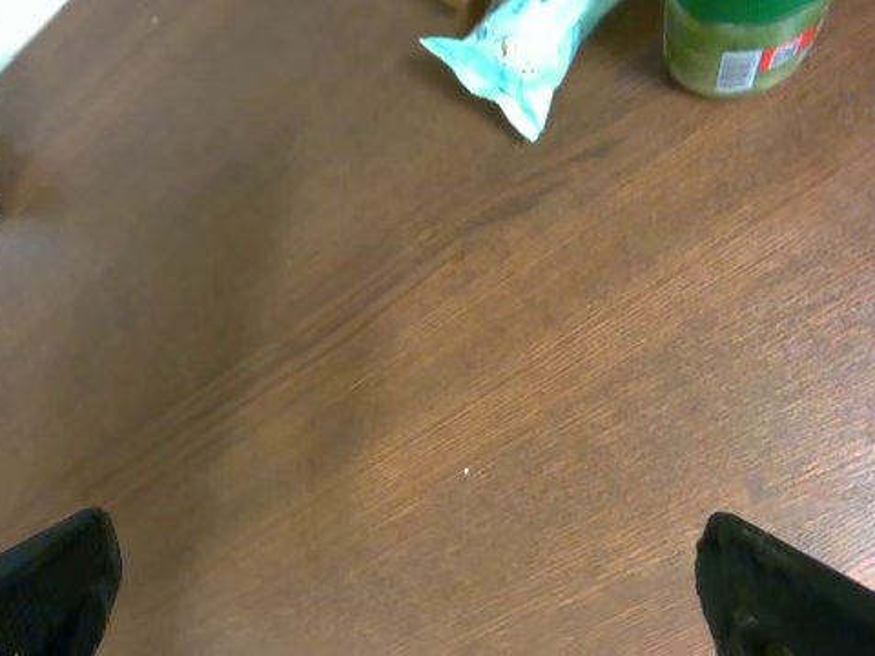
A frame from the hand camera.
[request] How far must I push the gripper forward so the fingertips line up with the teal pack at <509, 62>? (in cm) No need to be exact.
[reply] 26 centimeters
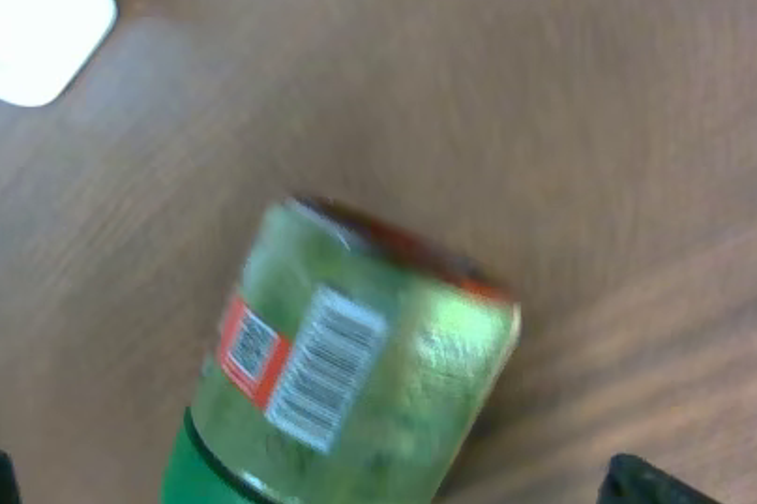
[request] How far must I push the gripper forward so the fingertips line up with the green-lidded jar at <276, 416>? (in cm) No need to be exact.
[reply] 3 centimeters
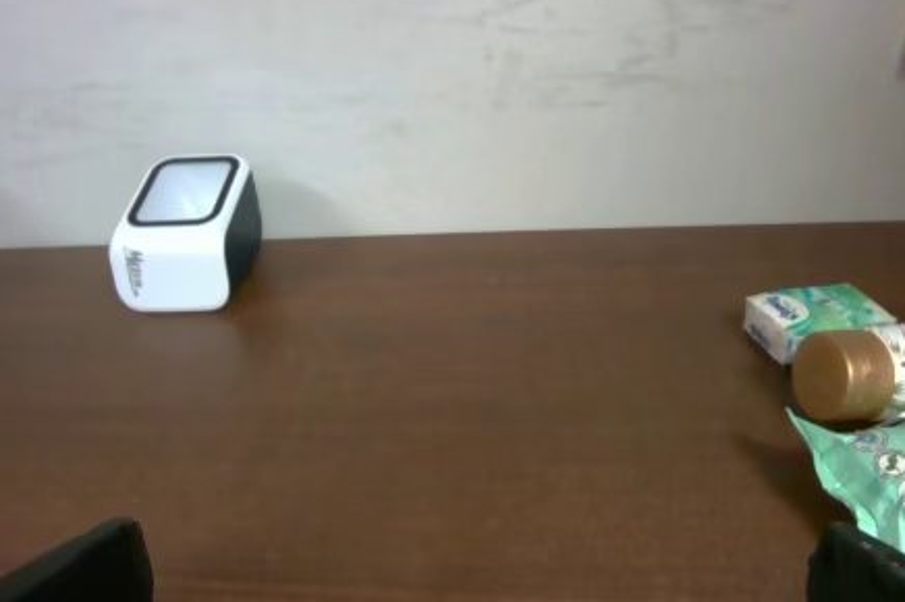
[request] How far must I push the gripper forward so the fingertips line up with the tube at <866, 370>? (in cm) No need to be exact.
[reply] 22 centimeters
